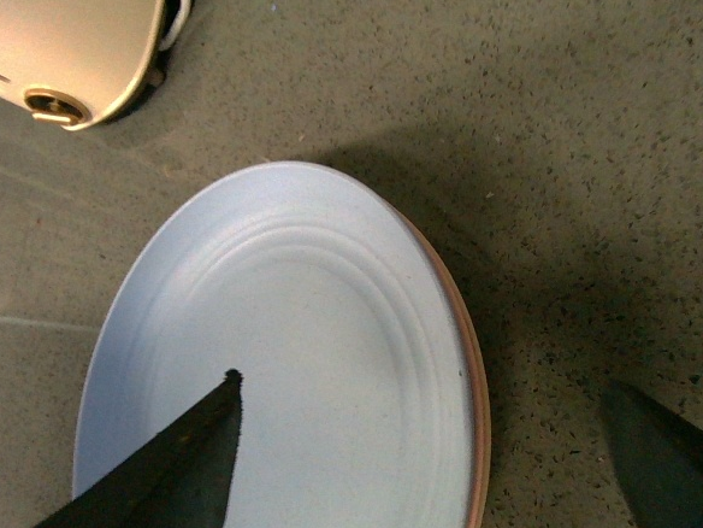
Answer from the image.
what sideways move puts the gripper in line with the pink plate @ 472,388?
[A] 2.1 centimetres to the left
[B] 2.1 centimetres to the right
Answer: B
Project the fingertip-to-pink plate @ 472,388 vector onto the approach axis: how long is it?
[A] 3.7 centimetres
[B] 2.2 centimetres
[C] 6.4 centimetres
[D] 1.3 centimetres
Answer: A
